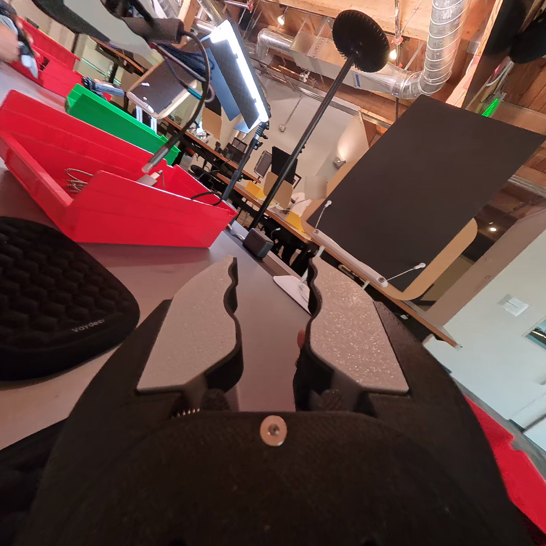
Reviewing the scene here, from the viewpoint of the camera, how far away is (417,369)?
0.220ft

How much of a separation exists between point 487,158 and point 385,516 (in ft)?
2.316

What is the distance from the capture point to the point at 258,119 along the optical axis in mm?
832

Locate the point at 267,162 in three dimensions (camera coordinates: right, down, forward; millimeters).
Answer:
(-72, -1508, 3118)

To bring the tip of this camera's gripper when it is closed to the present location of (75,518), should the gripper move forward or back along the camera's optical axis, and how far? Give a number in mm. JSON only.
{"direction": "back", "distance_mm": 106}

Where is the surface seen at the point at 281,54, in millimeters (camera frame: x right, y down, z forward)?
(166, -4038, 4238)

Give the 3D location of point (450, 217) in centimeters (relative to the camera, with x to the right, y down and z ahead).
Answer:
(38.1, -11.9, 49.2)

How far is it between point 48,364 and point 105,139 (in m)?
0.411

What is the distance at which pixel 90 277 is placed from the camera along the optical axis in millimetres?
229

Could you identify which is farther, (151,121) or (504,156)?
(151,121)

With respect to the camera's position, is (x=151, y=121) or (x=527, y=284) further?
(x=527, y=284)

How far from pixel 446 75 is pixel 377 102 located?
2303 millimetres

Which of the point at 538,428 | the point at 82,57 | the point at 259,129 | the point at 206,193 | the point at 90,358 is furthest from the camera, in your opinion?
the point at 82,57

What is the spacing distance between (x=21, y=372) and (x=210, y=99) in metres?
0.409

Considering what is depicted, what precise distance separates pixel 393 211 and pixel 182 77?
829mm

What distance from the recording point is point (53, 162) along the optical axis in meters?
0.364

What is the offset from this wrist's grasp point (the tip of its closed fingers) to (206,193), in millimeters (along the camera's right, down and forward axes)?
(-137, -157, 330)

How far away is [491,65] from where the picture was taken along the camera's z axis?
1.898 m

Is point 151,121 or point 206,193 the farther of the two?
point 151,121

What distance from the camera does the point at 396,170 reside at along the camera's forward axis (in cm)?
55.5

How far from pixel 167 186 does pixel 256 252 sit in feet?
0.916

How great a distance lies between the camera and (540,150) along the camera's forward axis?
3384 mm

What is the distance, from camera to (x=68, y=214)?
10.04 inches

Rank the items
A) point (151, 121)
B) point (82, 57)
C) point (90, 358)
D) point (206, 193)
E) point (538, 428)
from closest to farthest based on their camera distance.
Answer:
1. point (90, 358)
2. point (206, 193)
3. point (151, 121)
4. point (538, 428)
5. point (82, 57)

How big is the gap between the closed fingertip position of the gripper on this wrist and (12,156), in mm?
386

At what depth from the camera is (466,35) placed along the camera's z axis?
7.422 ft

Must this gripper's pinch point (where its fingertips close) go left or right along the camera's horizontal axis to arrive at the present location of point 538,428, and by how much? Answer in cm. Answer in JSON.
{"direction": "right", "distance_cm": 390.0}
